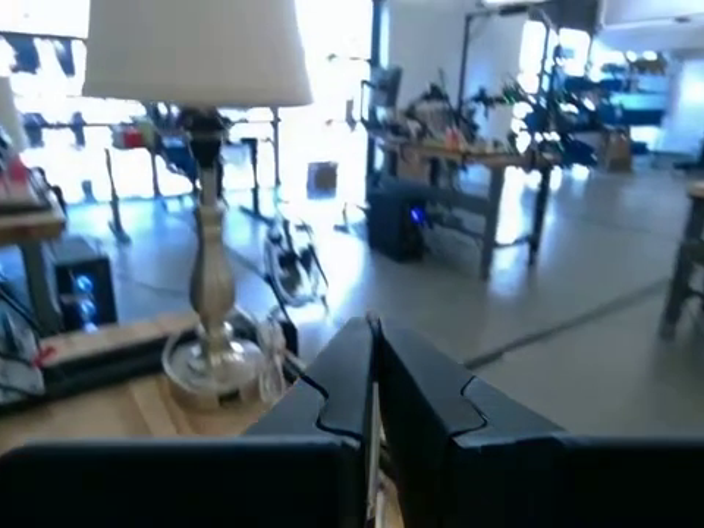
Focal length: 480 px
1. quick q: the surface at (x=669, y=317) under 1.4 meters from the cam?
no
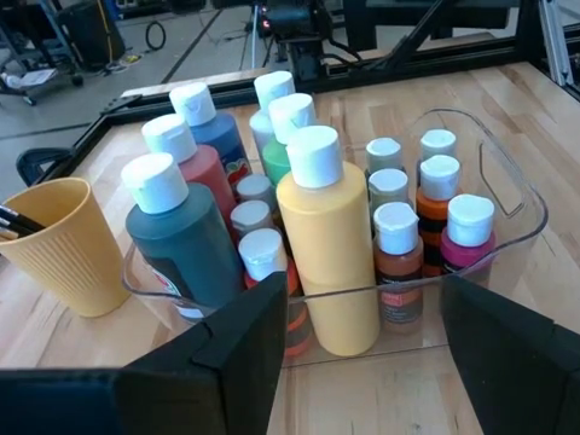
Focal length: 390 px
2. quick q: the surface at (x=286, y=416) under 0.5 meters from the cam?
yes
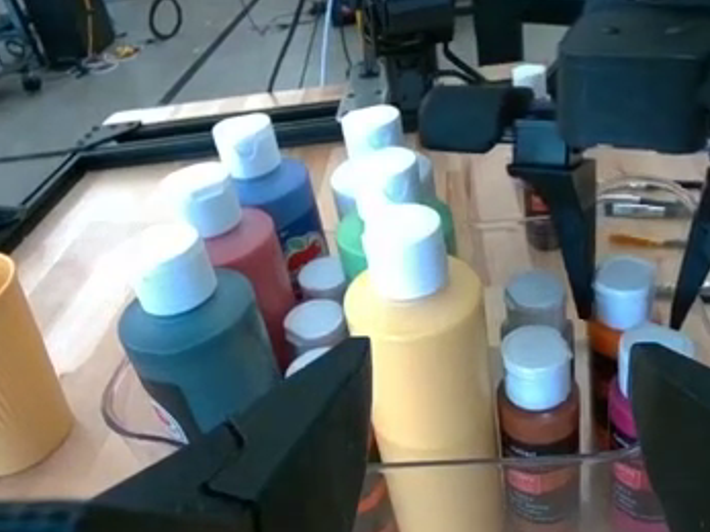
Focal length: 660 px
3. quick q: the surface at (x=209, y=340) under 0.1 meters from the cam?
no
